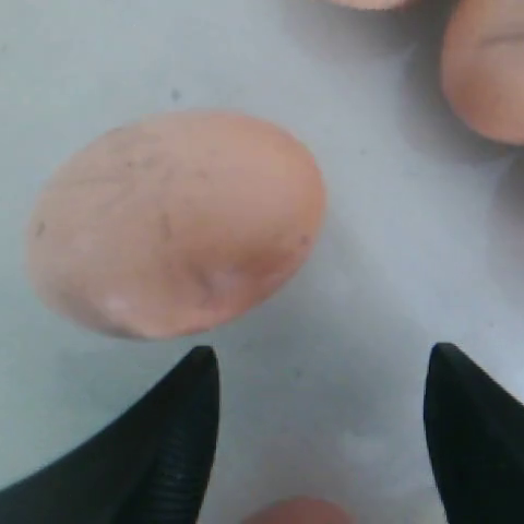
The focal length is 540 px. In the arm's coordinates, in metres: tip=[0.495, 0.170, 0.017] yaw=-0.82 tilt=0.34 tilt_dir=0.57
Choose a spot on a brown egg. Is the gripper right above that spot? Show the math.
Brown egg: at (185, 215)
Spot straight below the gripper: (323, 364)
Gap right in the image ≈ -0.032 m
Gap up in the image ≈ 0.037 m
Image right, in the arm's axes = (cos(yaw), sin(yaw)) = (cos(-0.82), sin(-0.82)) = (0.682, -0.731)
Image up, in the arm's axes = (-sin(yaw), cos(yaw)) = (0.731, 0.682)
Move = gap right * image right + gap up * image up = -0.032 * (0.682, -0.731) + 0.037 * (0.731, 0.682) = (0.005, 0.049) m
New position = tip + move = (0.495, 0.170) + (0.005, 0.049) = (0.500, 0.219) m
Length of the move = sqrt(0.005^2 + 0.049^2) = 0.049 m
Lined up (within 0.02 m)? 0.049 >= 0.02, so no
